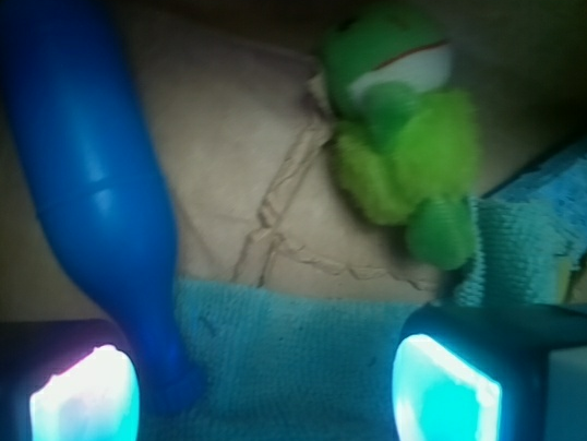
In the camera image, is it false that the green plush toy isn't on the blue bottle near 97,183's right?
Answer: Yes.
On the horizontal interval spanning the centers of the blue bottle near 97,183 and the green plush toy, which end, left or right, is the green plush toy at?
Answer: Right.
